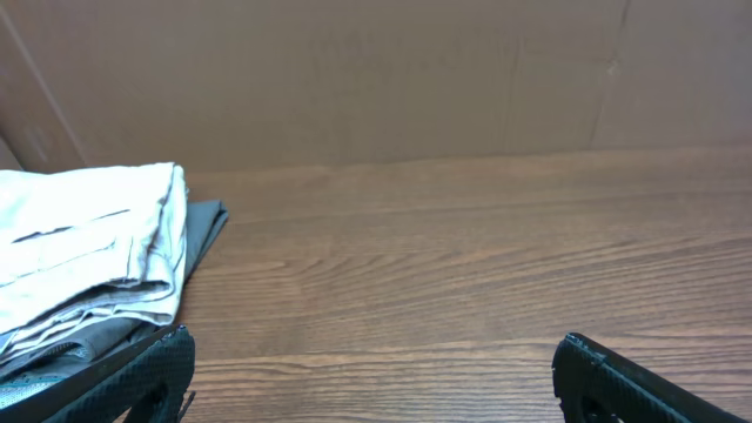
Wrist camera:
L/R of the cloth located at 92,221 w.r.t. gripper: left
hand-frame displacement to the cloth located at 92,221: 10.5 inches to the left, 3.6 inches down, 9.5 inches forward
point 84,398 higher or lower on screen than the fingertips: lower
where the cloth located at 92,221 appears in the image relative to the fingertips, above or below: above
